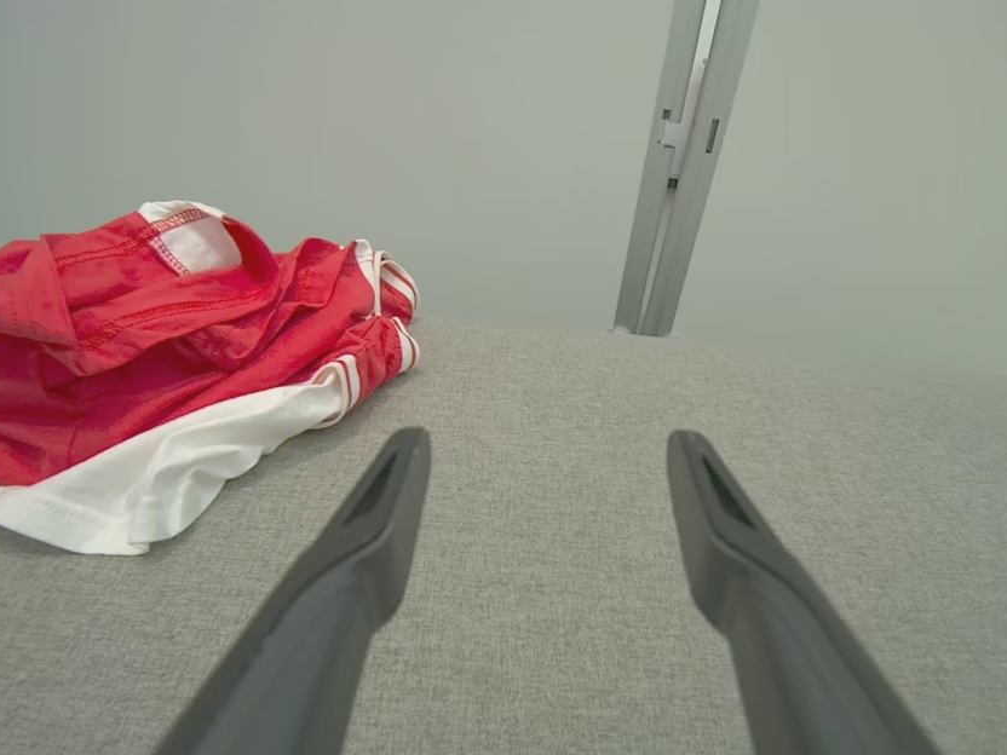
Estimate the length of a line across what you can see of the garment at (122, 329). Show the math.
Physical size: about 13.4 cm
Opposite edges: (56, 234), (227, 481)
Size in pixels = sqrt((227 - 56)^2 + (481 - 234)^2) = 300 px
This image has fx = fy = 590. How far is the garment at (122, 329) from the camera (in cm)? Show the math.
Distance = focal length * physical size / size in pixels = 590 * 13.4 / 300 = 26.4 cm
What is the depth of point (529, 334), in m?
0.444
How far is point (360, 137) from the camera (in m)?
0.659
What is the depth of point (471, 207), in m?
0.700
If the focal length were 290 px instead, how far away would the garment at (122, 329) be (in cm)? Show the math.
Distance = focal length * physical size / size in pixels = 290 * 13.4 / 300 = 13.0 cm
